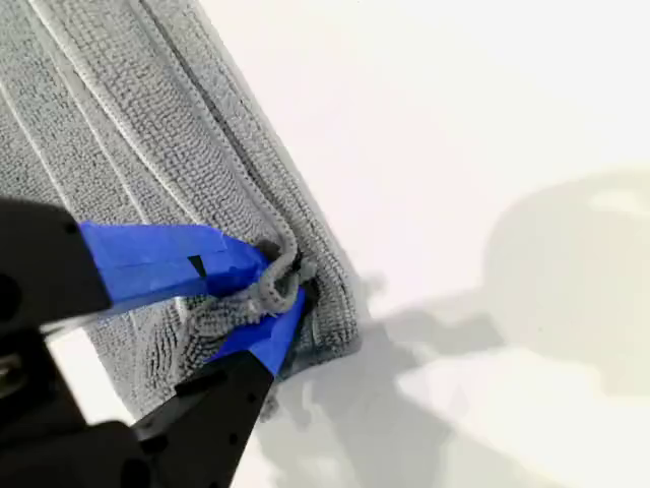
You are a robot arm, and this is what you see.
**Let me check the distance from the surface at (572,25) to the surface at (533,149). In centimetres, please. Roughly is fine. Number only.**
3

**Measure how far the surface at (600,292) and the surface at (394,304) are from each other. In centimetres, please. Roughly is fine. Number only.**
6

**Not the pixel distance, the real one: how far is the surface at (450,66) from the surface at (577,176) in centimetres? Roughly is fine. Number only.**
4

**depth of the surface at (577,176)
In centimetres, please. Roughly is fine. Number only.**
12

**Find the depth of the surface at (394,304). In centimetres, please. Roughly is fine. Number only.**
14

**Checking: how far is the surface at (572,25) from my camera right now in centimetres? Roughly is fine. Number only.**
11

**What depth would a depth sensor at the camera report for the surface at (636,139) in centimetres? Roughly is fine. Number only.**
12

